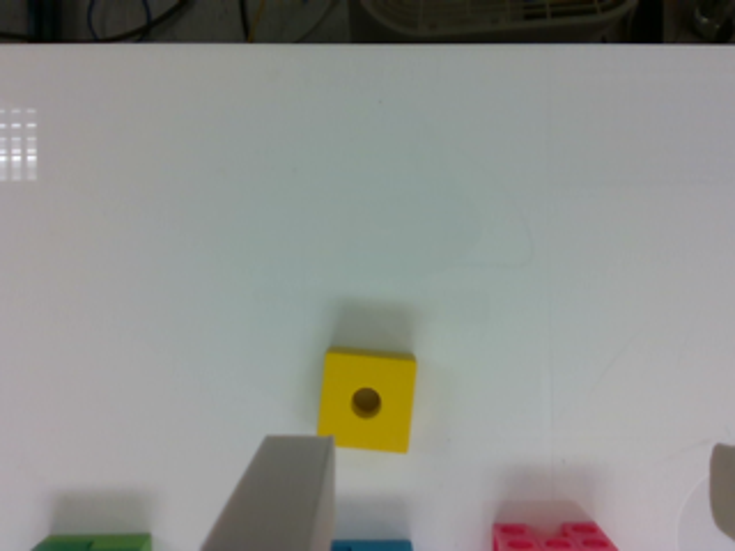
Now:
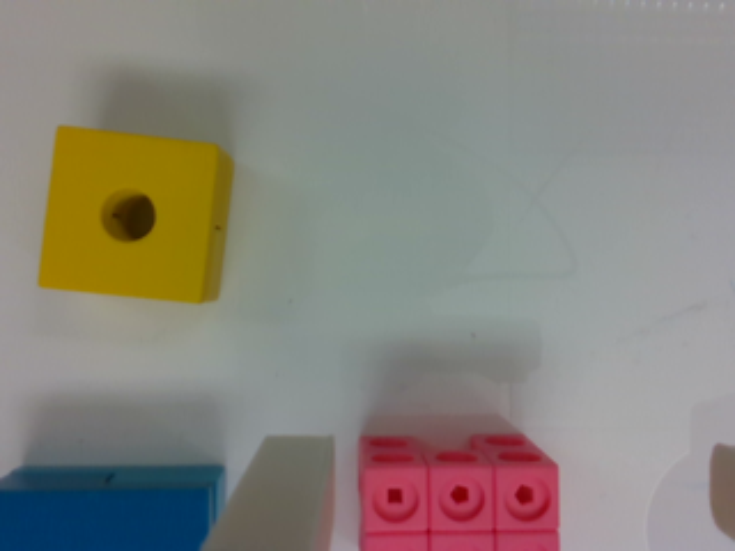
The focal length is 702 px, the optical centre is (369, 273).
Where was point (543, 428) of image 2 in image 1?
[606, 518]
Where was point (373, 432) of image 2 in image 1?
[501, 521]
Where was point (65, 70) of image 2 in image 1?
[313, 302]
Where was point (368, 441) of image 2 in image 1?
[500, 528]
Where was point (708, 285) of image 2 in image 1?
[709, 429]
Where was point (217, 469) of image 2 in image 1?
[407, 542]
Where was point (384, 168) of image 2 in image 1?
[506, 358]
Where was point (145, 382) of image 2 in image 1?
[364, 489]
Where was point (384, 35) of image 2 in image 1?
[504, 277]
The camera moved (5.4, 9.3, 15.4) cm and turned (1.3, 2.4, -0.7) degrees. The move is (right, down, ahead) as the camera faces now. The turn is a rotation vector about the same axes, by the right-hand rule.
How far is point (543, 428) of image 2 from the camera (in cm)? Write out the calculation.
Same point in image 1: (606, 518)
Lens distortion: small
Corrected for the turn = (606, 518) rotated by (-1.3, -2.4, 0.7) degrees = (572, 535)
Parallax in y = 535 − 428 = 107 px
Pixels from centre = 535 − 273 = 262 px
Depth = (focal length × move down − pixels from centre × move ahead) / parallax = (702 × 9.3 − 262 × 15.4) / 107 = (6528.6 − 4034.8) / 107 = 2493.8 / 107 = 23.3 cm
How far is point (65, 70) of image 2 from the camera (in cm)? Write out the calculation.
Same point in image 1: (313, 302)
Lens distortion: small
Corrected for the turn = (313, 302) rotated by (-1.3, -2.4, 0.7) degrees = (283, 317)
Parallax in y = 317 − 70 = 247 px
Pixels from centre = 317 − 273 = 44 px
Depth = (focal length × move down − pixels from centre × move ahead) / parallax = (702 × 9.3 − 44 × 15.4) / 247 = (6528.6 − 677.6) / 247 = 5851 / 247 = 23.7 cm
